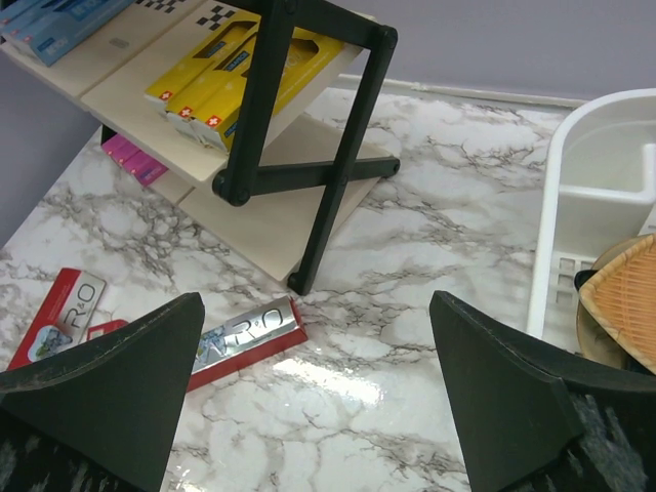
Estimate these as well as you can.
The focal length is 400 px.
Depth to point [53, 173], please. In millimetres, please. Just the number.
779
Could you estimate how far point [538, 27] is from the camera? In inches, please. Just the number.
20.9
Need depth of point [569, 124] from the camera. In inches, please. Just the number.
14.6
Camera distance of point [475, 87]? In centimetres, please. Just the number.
64.1
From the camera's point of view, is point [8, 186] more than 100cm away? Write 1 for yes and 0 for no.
0
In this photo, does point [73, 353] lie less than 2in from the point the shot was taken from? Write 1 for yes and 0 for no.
0
